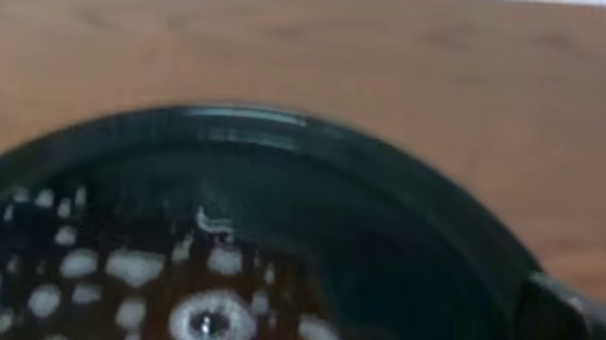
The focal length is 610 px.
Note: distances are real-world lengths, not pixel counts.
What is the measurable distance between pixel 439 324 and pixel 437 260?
39 millimetres

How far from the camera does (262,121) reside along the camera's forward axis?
405mm

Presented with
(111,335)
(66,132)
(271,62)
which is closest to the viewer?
(111,335)

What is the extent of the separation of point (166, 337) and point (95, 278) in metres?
0.055

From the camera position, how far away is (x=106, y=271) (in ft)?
1.064

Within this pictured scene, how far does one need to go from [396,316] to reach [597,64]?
0.313 metres

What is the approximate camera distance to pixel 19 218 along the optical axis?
347 mm

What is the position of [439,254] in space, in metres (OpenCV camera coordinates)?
(0.070, 0.044, 0.347)

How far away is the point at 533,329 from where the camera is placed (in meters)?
0.098

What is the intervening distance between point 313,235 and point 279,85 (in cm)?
16.3

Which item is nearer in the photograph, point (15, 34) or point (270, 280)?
point (270, 280)

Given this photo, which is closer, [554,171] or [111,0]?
[554,171]

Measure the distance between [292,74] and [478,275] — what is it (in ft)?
0.733

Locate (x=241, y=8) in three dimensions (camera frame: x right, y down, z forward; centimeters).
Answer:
(-5.9, -15.6, 57.7)

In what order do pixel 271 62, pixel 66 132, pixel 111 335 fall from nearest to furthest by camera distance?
pixel 111 335 < pixel 66 132 < pixel 271 62

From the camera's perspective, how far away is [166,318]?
30.6 centimetres

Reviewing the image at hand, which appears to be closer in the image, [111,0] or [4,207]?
[4,207]

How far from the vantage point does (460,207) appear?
363mm

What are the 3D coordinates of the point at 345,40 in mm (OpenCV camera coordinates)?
(35, -113, 535)

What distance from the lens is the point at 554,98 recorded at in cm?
48.2

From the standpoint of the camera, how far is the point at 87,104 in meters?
0.451

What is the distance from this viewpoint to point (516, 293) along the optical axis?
0.328m

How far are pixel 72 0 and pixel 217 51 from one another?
0.189 metres
